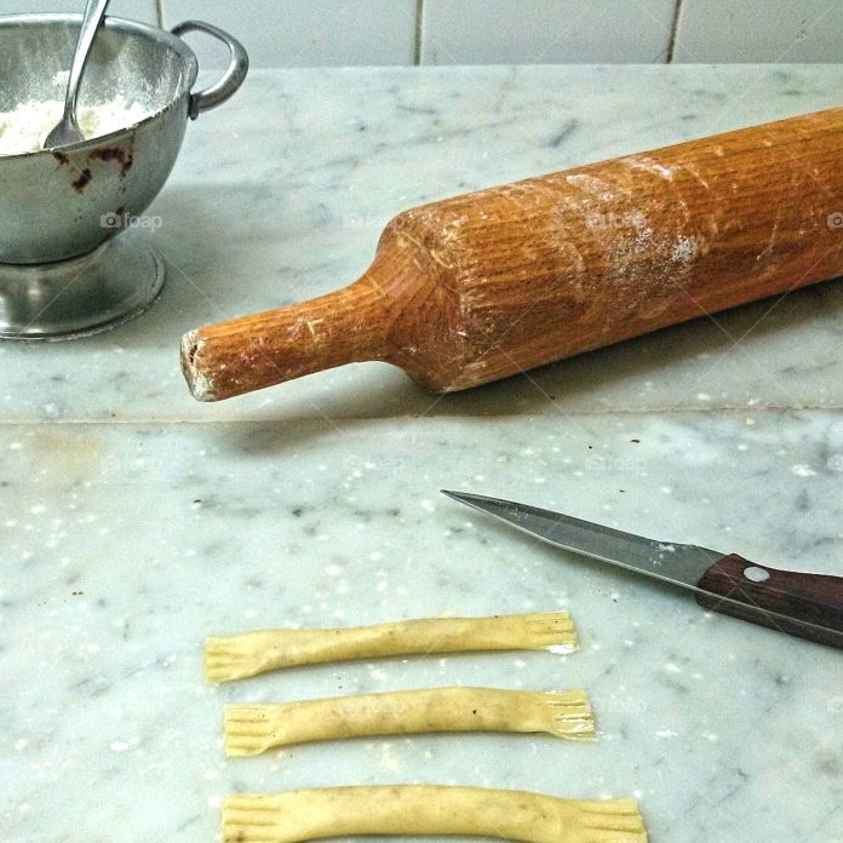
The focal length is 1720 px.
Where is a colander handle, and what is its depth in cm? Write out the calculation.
Position in the image: (227, 76)
Edges: (210, 21), (218, 107)
Apparent size = √((218 - 210)² + (107 - 21)²) = 86 px
Actual size ≈ 2.8 cm
Depth = focal length × actual size / apparent size = 1720 × 2.8 / 86 = 56.0 cm
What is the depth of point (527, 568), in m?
0.496
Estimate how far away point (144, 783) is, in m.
0.443
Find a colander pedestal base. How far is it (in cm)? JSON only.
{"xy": [51, 292], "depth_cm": 57.9}
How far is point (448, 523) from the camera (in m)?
0.509
